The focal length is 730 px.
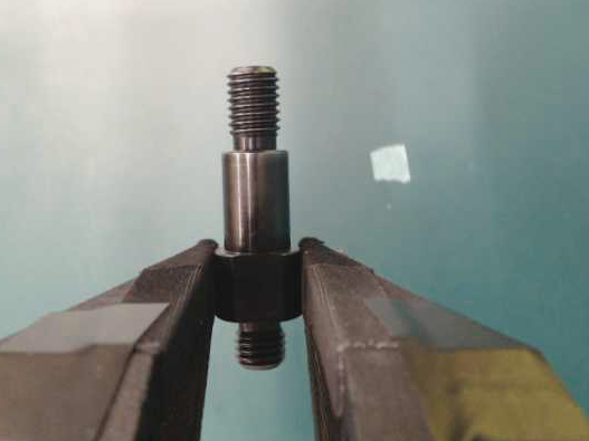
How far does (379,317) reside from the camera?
0.095 meters

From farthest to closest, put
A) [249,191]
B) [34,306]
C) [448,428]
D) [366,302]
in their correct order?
[34,306] > [249,191] > [366,302] > [448,428]

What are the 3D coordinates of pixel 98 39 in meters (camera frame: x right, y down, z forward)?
(-0.075, -0.070, 0.280)

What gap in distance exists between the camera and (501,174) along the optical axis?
0.792 feet

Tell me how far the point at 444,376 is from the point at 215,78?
20.8cm

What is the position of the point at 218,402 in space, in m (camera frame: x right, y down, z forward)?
(-0.023, 0.056, 0.222)

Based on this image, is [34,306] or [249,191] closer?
[249,191]

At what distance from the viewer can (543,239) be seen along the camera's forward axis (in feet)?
0.758

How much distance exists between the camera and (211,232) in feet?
0.803

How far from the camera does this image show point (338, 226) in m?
0.240

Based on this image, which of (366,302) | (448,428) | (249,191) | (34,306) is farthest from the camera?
(34,306)

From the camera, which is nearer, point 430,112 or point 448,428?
point 448,428

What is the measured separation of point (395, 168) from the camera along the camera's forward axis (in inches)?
9.70

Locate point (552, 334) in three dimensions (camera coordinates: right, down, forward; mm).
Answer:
(77, 34, 220)

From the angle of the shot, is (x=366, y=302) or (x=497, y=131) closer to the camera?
(x=366, y=302)

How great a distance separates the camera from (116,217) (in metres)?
0.251

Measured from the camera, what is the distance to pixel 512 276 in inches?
8.97

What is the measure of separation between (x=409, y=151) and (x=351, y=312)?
0.157 m

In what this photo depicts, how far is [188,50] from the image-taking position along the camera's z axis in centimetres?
27.3

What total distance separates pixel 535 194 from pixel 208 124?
11.4 cm

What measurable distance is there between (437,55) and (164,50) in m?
0.101

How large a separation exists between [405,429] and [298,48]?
21.6 centimetres

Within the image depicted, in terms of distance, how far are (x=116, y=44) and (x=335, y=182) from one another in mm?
104
